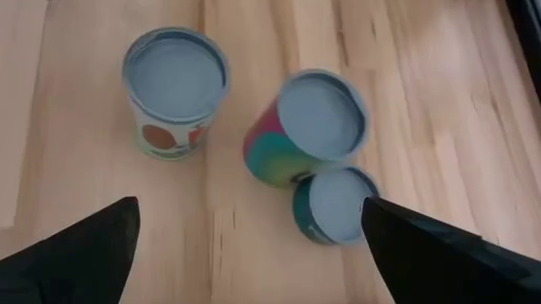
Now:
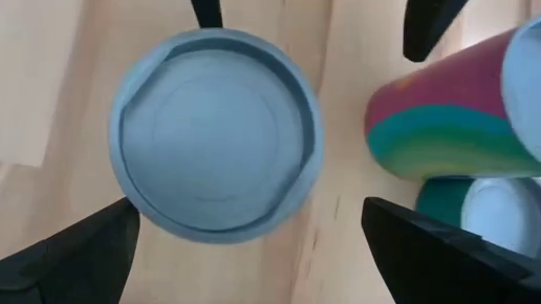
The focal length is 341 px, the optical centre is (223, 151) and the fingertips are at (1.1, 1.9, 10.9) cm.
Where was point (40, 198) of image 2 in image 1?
[14, 248]
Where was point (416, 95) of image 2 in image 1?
[259, 131]
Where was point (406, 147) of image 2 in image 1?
[266, 164]
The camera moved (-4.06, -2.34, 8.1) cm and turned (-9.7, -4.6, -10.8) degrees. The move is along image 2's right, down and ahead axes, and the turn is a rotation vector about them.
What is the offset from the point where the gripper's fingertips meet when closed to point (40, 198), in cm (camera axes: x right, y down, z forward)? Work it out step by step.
In image 1: (14, 248)
Lens distortion: small
Corrected for the turn = (14, 248) rotated by (9.7, 4.6, 10.8) degrees = (46, 150)
Shift in y = 150 − 198 = -48 px
Pixels from centre = 150 − 151 = -1 px
Depth = (focal length × move down − pixels from centre × move ahead) / shift = (341 × (-2.34) − (-1) × 8.1) / (-48) = (-797.94 − (-8.1)) / (-48) = -789.84 / (-48) = 16.5 cm
Right of the camera = (x − centre x) × depth / focal length = (40 − 223) × 16.5 / 341 = -8.9 cm
Down from the camera = (y − centre y) × depth / focal length = (198 − 151) × 16.5 / 341 = 2.3 cm
From the fingertips = (right, down, depth) − fingertips = (-8.9, 2.3, 16.5) − (1.1, 1.9, 10.9) = (-10.0, 0.4, 5.6) cm
Between the fingers? no
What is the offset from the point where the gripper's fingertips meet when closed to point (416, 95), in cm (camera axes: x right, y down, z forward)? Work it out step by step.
In image 1: (259, 131)
Lens distortion: small
Corrected for the turn = (259, 131) rotated by (9.7, 4.6, 10.8) degrees = (297, 82)
Shift in x = 297 − 416 = -119 px
Pixels from centre = 297 − 223 = 74 px
Depth = (focal length × move right − pixels from centre × move ahead) / shift = (341 × (-4.06) − 74 × 8.1) / (-119) = (-1384.46 − 599.4) / (-119) = -1983.86 / (-119) = 16.7 cm
Right of the camera = (x − centre x) × depth / focal length = (416 − 223) × 16.7 / 341 = 9.5 cm
Down from the camera = (y − centre y) × depth / focal length = (95 − 151) × 16.7 / 341 = -2.7 cm
From the fingertips = (right, down, depth) − fingertips = (9.5, -2.7, 16.7) − (1.1, 1.9, 10.9) = (8.4, -4.6, 5.8) cm
Between the fingers? no
